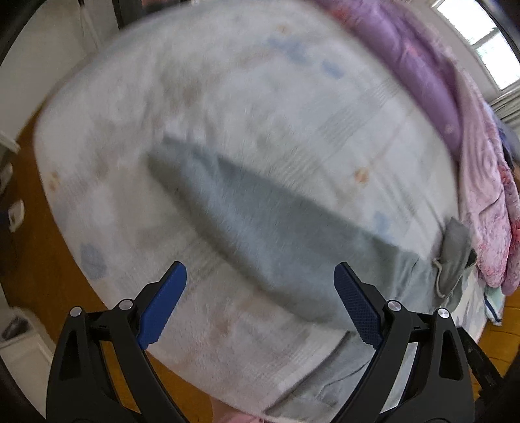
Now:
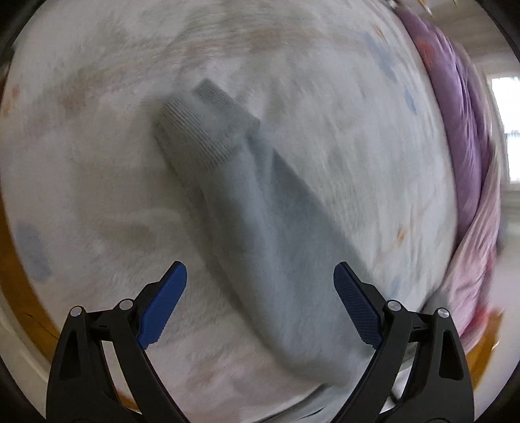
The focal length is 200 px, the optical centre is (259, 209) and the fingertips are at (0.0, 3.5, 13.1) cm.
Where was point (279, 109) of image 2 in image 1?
[213, 130]
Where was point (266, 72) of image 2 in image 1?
[199, 112]
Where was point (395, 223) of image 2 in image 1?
[347, 168]
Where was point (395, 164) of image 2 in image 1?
[326, 124]
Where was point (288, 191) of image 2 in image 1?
[232, 177]
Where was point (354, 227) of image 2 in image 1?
[298, 182]
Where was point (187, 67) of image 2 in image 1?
[156, 130]
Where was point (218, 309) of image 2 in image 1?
[213, 261]
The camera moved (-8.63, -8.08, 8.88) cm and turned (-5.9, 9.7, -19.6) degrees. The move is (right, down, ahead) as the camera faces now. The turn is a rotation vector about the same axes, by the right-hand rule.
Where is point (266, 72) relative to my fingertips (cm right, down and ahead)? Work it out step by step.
Same point in image 1: (199, 112)
Lens distortion: too large to triangulate
Depth by eye ≈ 16.4 cm
Right of the camera ≈ 0.7 cm
Down from the camera ≈ -13.6 cm
Offset = (right, down, depth) − fingertips = (0.7, -13.6, 16.4) − (0.0, 3.5, 13.1) = (0.7, -17.1, 3.3) cm
Between the fingers? no
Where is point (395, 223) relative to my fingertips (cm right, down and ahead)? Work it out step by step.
Same point in image 1: (347, 168)
Lens distortion: too large to triangulate
Depth by eye ≈ 24.9 cm
Right of the camera ≈ 20.4 cm
Down from the camera ≈ 2.0 cm
Offset = (right, down, depth) − fingertips = (20.4, 2.0, 24.9) − (0.0, 3.5, 13.1) = (20.4, -1.5, 11.8) cm
Between the fingers? no
